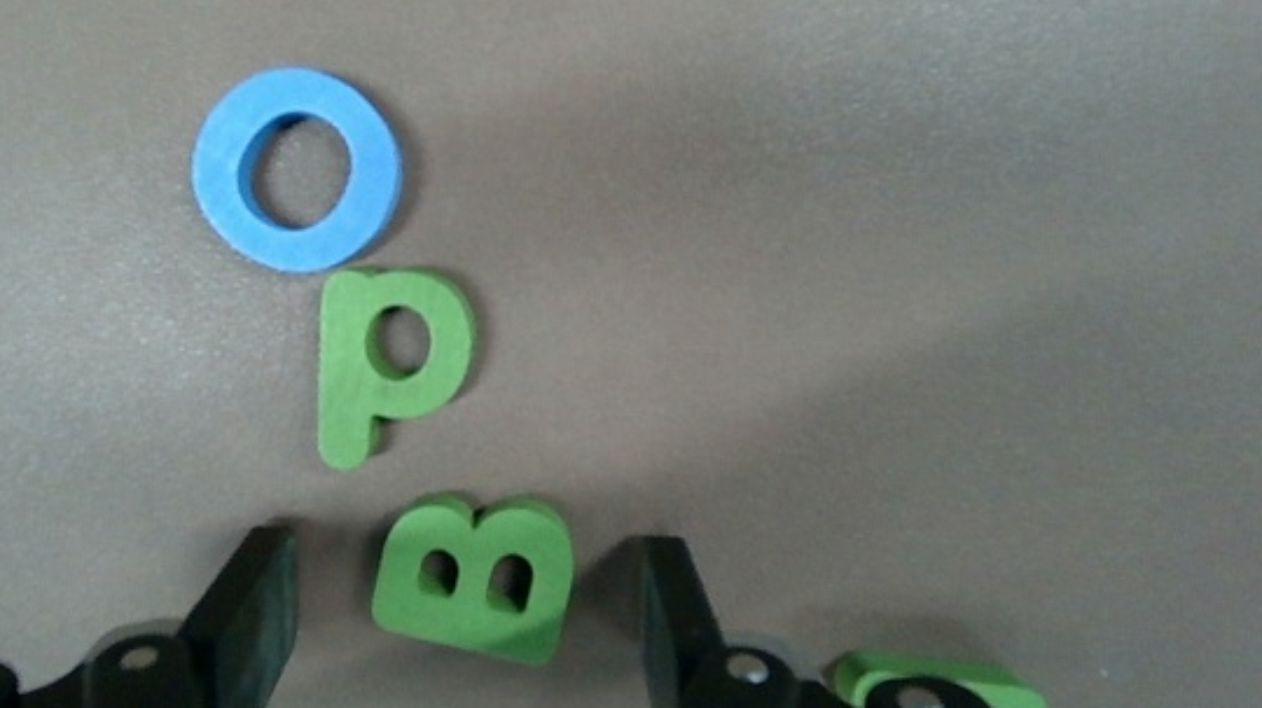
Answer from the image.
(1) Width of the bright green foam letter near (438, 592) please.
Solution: 31 mm
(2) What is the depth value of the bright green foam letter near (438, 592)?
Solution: The depth is 151 mm.
